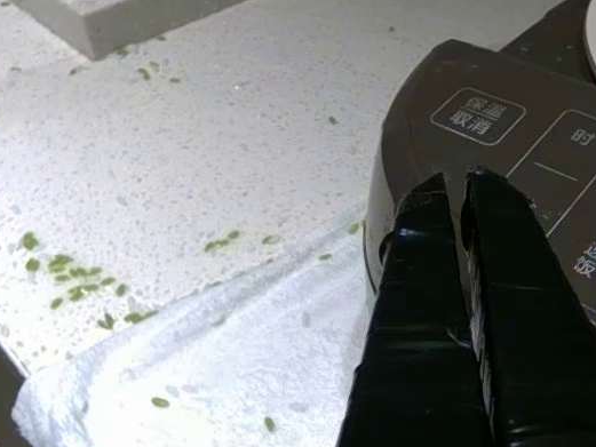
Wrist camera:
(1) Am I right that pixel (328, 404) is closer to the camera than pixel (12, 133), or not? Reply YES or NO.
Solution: YES
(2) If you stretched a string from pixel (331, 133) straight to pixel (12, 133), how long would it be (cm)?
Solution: 22.3 centimeters
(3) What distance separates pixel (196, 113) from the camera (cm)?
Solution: 55.4 centimeters
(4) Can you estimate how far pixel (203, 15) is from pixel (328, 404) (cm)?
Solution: 41.5 centimeters
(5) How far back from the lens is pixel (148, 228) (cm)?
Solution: 46.6 centimeters
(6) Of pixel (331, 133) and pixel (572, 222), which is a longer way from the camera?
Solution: pixel (331, 133)
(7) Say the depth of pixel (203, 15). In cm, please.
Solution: 65.6 centimeters
